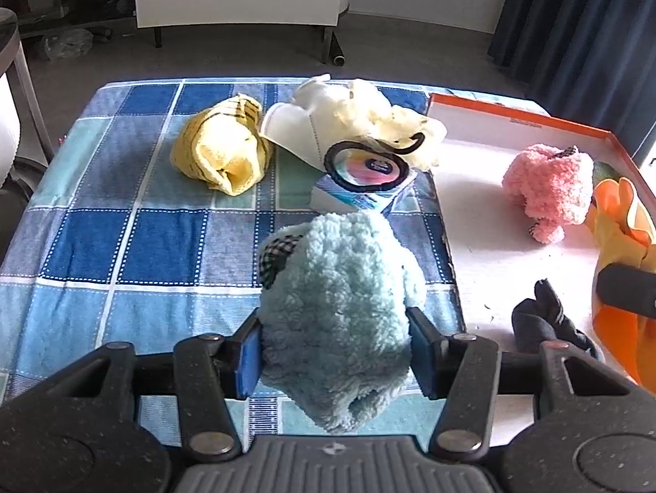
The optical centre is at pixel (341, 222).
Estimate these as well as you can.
**Report the vector from the camera to the fluffy light-blue plush toy as three numbers in cm, with axes x right, y down, z forward.**
(0.1, 2.4, 11.8)

**Estimate the camera-relative 3D coordinates of the dark sock. Units: cm. Axes: x right, y down, z forward.**
(13.3, 6.3, 23.1)

